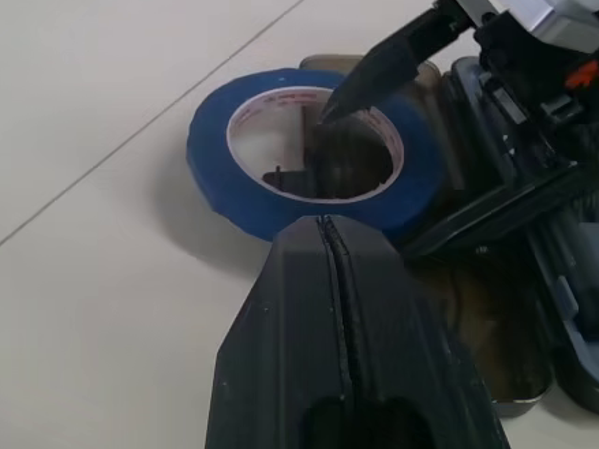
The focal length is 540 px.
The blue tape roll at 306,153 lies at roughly 0.258 metres from the camera.
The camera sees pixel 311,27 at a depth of 0.349 metres.
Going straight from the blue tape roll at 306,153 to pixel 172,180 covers 0.064 metres.
